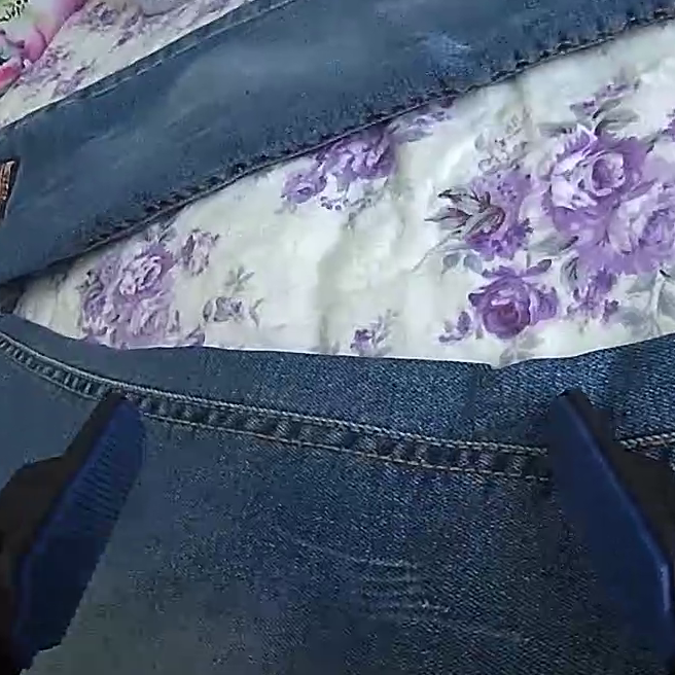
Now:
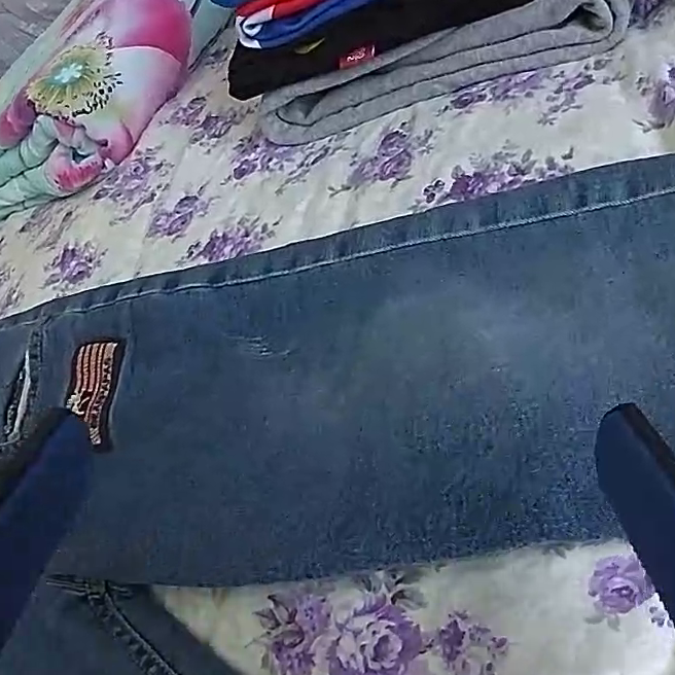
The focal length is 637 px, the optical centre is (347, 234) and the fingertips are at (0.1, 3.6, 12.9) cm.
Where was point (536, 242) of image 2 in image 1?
[292, 12]
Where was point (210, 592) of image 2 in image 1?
[53, 285]
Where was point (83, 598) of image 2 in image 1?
out of view
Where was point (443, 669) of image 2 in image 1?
[181, 272]
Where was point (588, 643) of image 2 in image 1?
[273, 226]
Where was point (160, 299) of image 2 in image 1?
[44, 120]
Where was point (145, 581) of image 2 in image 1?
[12, 290]
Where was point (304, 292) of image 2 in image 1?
[142, 87]
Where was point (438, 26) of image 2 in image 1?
out of view
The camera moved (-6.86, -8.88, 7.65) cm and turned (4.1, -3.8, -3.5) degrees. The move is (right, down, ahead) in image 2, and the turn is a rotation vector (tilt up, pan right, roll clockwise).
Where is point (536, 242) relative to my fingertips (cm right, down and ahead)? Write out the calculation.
Same point in image 1: (292, 12)
Lens distortion: small
Without the rotation = (292, 12) rotated by (-4.1, 3.8, 3.5) degrees = (347, 61)
Shift in x = 347 - 536 = -189 px
Pixels from centre = 347 - 347 = 0 px
Depth = (focal length * move right - pixels from centre * move ahead) / shift = (637 * (-6.86) - 0 * 7.65) / (-189) = (-4369.82 - 0) / (-189) = -4369.82 / (-189) = 23.1 cm
Right of the camera: about 7.1 cm
Down from the camera: about 0.3 cm
From the fingertips = (right, down, depth) - fingertips = (7.1, 0.3, 23.1) - (0.1, 3.6, 12.9) = (7.0, -3.3, 10.2) cm
Between the fingers? no
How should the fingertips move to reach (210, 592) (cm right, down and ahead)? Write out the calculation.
Same point in image 1: (53, 285)
Lens distortion: too large to triangulate
Estimated depth: about 19.5 cm
Right of the camera: about -4.8 cm
Down from the camera: about 12.6 cm
From the fingertips = (right, down, depth) - fingertips = (-4.8, 12.6, 19.5) - (0.1, 3.6, 12.9) = (-4.9, 9.0, 6.6) cm
Between the fingers? no
